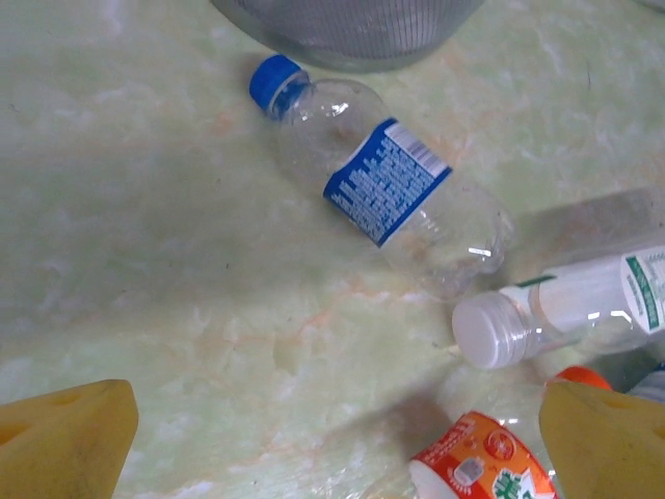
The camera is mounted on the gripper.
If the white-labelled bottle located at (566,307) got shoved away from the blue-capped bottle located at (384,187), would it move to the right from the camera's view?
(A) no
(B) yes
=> B
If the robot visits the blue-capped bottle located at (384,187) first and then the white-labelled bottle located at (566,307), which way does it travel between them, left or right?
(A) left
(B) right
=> B
